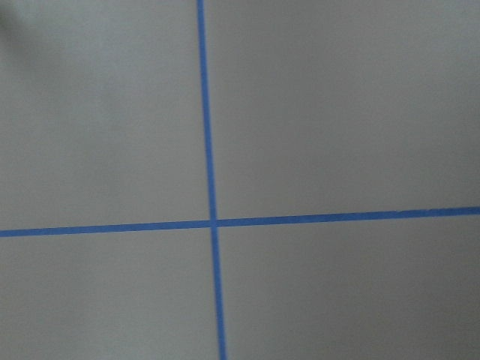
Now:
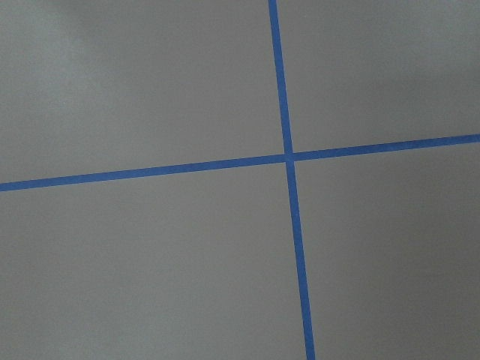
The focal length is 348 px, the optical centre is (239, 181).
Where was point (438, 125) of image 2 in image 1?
[348, 201]
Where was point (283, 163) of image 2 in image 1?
[209, 228]
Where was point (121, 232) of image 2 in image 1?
[74, 279]
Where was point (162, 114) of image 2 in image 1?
[112, 180]
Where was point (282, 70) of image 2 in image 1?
[212, 145]
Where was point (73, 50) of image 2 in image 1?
[48, 124]
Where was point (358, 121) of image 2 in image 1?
[274, 193]
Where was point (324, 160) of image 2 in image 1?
[243, 228]
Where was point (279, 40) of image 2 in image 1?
[211, 119]
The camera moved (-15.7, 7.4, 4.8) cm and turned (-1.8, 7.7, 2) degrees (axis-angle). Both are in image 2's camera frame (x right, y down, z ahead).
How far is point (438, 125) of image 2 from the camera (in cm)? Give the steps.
In image 1: (348, 201)
Lens distortion: small
Corrected for the turn = (348, 201) rotated by (1.8, -7.7, -2) degrees = (299, 187)
Disparity in x = 299 - 438 = -139 px
Pixels from centre = 299 - 239 = 60 px
Depth = (focal length * move right - pixels from centre * move ahead) / disparity = (348 * (-15.7) - 60 * 4.8) / (-139) = (-5463.6 - 288) / (-139) = -5751.6 / (-139) = 41.4 cm
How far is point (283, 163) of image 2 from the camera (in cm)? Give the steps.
In image 1: (209, 228)
Lens distortion: small
Corrected for the turn = (209, 228) rotated by (1.8, -7.7, -2) degrees = (163, 220)
Disparity in x = 163 - 283 = -120 px
Pixels from centre = 163 - 239 = -76 px
Depth = (focal length * move right - pixels from centre * move ahead) / disparity = (348 * (-15.7) - (-76) * 4.8) / (-120) = (-5463.6 - (-364.8)) / (-120) = -5098.8 / (-120) = 42.5 cm
